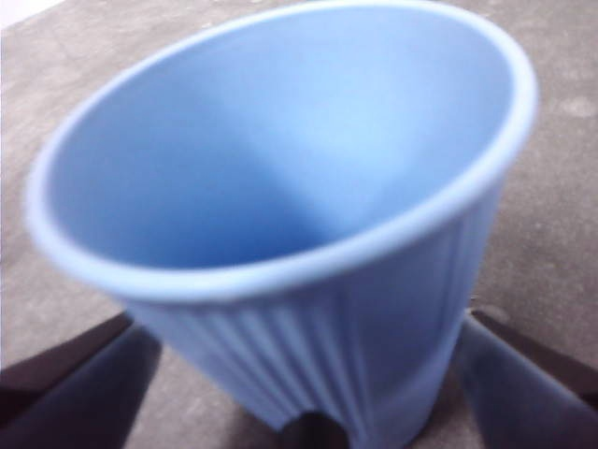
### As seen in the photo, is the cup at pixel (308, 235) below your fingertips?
Nope

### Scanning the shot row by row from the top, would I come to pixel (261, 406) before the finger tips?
Nope

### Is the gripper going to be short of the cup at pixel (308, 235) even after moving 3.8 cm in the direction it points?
Nope

